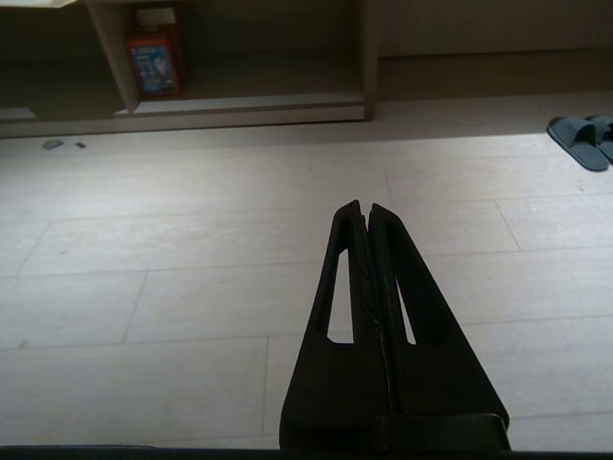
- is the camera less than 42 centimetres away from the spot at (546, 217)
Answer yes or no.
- no
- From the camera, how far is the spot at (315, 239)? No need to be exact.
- 103 centimetres
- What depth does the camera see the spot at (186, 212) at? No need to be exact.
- 114 centimetres
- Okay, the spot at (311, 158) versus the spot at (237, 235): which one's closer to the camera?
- the spot at (237, 235)
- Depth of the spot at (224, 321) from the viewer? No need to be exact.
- 88 centimetres
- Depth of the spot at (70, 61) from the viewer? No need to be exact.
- 175 centimetres
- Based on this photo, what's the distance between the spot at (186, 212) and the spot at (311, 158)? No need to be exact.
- 41 centimetres
